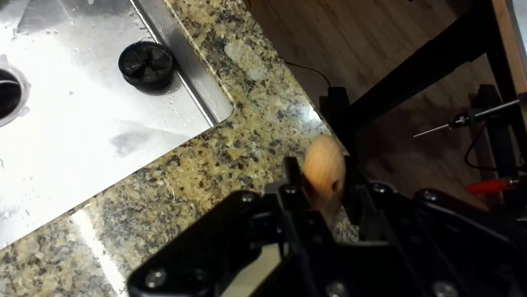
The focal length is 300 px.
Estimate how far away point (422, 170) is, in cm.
136.3
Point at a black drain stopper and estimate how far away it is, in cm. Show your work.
Pixel: (145, 59)
Opposite edges: (118, 65), (173, 65)
Apparent size = 173 - 118 = 55 px
True size: about 8.5 cm
Depth = focal length * true size / apparent size = 300 * 8.5 / 55 = 46.4 cm
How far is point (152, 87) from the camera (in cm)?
50.1
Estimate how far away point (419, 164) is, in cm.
136.7
